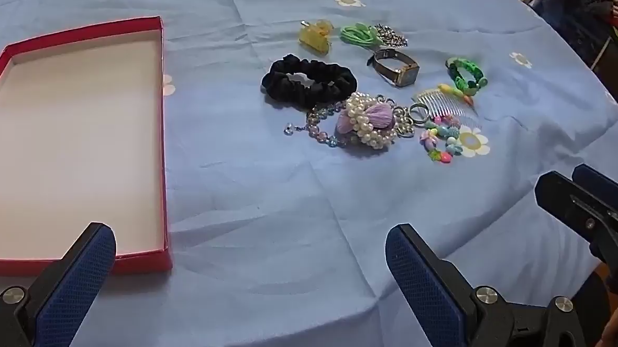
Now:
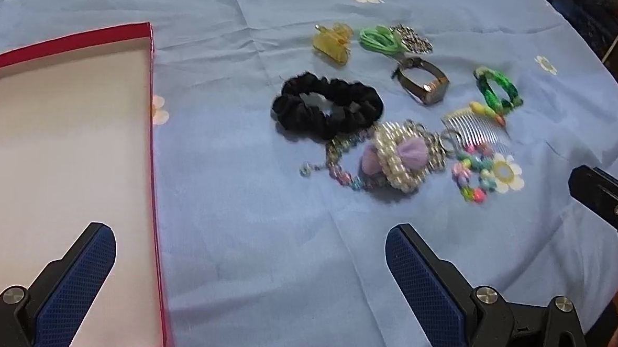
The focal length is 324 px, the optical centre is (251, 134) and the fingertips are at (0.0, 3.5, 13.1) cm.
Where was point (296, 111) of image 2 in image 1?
[281, 83]
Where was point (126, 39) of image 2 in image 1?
[139, 31]
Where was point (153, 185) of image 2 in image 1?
[161, 140]
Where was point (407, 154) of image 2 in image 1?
[373, 114]
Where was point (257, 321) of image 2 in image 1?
[246, 242]
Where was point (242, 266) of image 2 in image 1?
[234, 199]
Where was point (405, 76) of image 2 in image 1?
[379, 63]
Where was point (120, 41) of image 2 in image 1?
[133, 32]
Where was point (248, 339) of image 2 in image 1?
[238, 257]
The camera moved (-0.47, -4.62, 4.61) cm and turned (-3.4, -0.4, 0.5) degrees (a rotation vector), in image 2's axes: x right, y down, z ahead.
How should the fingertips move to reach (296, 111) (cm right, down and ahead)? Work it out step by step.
Match in image 1: (281, 83)
Lens distortion: small
With the camera's turn undone = (281, 83) rotated by (3.4, 0.4, -0.5) degrees = (283, 63)
Shift in y = 63 − 111 = -48 px
Pixels from centre = 63 − 134 = -71 px
Depth = (focal length × move down − pixels from centre × move ahead) / shift = (324 × (-4.62) − (-71) × 4.61) / (-48) = (-1496.88 − (-327.31)) / (-48) = -1169.57 / (-48) = 24.4 cm
Right of the camera = (x − centre x) × depth / focal length = (296 − 251) × 24.4 / 324 = 3.4 cm
Down from the camera = (y − centre y) × depth / focal length = (111 − 134) × 24.4 / 324 = -1.7 cm
Offset = (right, down, depth) − fingertips = (3.4, -1.7, 24.4) − (0.0, 3.5, 13.1) = (3.4, -5.2, 11.3) cm
Is that point where the fingertips would close? no
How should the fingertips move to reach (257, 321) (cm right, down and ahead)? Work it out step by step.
Match in image 1: (246, 242)
Lens distortion: too large to triangulate
Depth ≈ 15.9 cm
Right of the camera ≈ 0.4 cm
Down from the camera ≈ 10.4 cm
Offset = (right, down, depth) − fingertips = (0.4, 10.4, 15.9) − (0.0, 3.5, 13.1) = (0.4, 6.9, 2.8) cm
Is that point where the fingertips would close? no
